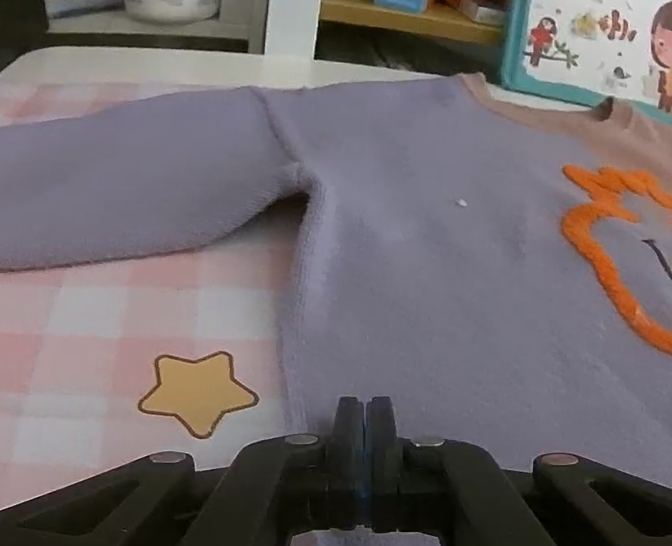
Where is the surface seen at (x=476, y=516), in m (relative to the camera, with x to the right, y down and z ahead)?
(0.018, 0.033, 0.075)

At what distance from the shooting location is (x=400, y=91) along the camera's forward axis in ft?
1.253

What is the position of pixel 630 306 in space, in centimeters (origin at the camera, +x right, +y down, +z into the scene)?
(12.1, 1.4, 23.1)

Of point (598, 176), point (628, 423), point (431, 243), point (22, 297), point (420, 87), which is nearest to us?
point (628, 423)

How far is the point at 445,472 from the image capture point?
9.2 centimetres

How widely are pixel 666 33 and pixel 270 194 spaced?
16.74 inches

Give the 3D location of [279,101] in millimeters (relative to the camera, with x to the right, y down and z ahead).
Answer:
(-34, -100, 348)

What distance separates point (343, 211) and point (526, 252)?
81mm

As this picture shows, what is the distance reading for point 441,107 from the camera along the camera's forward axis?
0.377 m

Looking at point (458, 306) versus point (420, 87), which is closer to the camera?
point (458, 306)

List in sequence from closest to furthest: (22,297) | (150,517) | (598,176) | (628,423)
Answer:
(150,517) → (628,423) → (22,297) → (598,176)

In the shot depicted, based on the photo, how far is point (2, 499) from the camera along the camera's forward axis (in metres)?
0.138

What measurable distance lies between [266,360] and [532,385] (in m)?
0.087

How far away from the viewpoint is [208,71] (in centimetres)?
41.3

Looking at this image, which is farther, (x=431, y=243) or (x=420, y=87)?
(x=420, y=87)

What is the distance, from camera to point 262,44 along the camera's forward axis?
1.532ft

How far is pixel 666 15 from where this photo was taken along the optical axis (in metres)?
0.456

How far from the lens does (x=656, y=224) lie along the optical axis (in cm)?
29.7

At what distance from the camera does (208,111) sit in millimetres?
332

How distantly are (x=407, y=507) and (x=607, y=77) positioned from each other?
48.4cm

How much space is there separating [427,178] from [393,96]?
0.338ft

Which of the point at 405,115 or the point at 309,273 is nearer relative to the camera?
the point at 309,273

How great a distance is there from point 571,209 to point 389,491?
237mm
